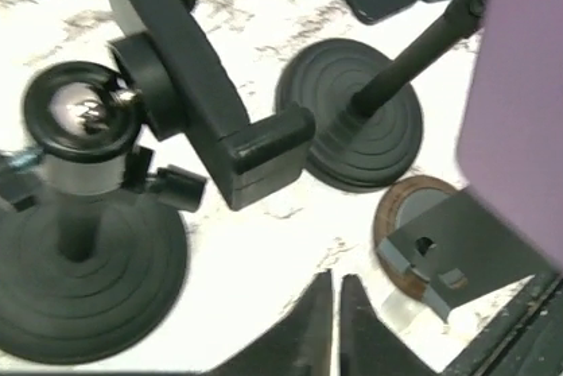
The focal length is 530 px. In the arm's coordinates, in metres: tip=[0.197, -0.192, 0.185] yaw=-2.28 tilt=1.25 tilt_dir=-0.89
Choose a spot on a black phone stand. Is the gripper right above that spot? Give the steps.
Black phone stand: pixel (65, 255)
Spot straight below the gripper: (203, 342)
Gap right in the picture ≈ -0.075 m
Gap up in the picture ≈ 0.036 m
Picture right, in the arm's axes = (cos(yaw), sin(yaw)) = (cos(-2.28), sin(-2.28)) = (-0.651, -0.759)
Picture up, in the arm's axes = (-sin(yaw), cos(yaw)) = (0.759, -0.651)
Move = gap right × picture right + gap up × picture up = -0.075 × (-0.651, -0.759) + 0.036 × (0.759, -0.651) = (0.076, 0.033) m
Goal = tip + move = (0.197, -0.192) + (0.076, 0.033) = (0.273, -0.159) m
Length of the move = √(0.076² + 0.033²) = 0.083 m
Lined up (within 0.02 m)? 0.083 ≥ 0.02, so no
